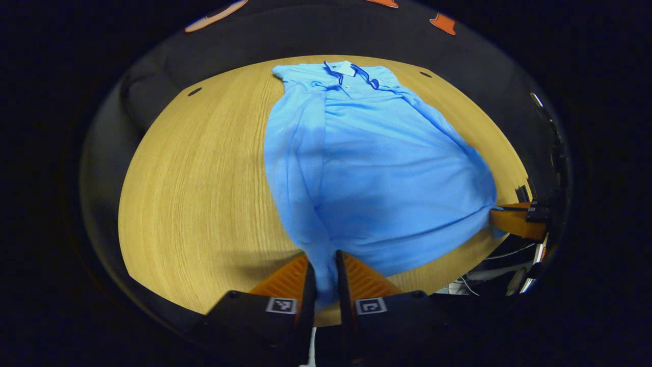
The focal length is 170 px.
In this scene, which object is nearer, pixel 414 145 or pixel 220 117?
pixel 414 145

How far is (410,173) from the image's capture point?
0.171 meters

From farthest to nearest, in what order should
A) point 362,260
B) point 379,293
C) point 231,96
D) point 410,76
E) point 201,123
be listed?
point 410,76
point 231,96
point 201,123
point 362,260
point 379,293

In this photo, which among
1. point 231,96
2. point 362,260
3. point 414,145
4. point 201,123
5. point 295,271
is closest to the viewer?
point 295,271

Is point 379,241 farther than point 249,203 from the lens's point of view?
No

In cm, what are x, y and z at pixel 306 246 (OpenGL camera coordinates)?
(-1.7, -5.9, -13.4)

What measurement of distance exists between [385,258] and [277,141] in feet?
0.631

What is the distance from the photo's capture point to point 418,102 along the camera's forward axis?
0.239 metres

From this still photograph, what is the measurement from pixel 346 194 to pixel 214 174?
16.9 centimetres

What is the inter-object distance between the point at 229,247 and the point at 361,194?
0.152 metres

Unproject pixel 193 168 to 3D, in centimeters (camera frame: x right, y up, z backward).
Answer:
(-19.4, 3.1, -18.1)

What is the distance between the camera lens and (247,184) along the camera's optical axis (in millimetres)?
172

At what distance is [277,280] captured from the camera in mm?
93

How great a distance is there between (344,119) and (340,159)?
0.272 feet

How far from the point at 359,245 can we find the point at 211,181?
194mm

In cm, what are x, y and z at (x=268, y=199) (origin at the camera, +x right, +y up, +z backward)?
(-6.1, -1.5, -16.5)

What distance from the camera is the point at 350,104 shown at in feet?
0.742

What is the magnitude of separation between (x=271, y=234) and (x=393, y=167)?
0.508 feet

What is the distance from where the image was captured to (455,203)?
0.500 feet

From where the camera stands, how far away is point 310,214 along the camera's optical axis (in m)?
0.146

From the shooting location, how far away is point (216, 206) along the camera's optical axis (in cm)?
15.9

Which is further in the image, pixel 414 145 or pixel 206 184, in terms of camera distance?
pixel 414 145

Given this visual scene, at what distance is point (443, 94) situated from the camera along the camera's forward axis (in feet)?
1.021
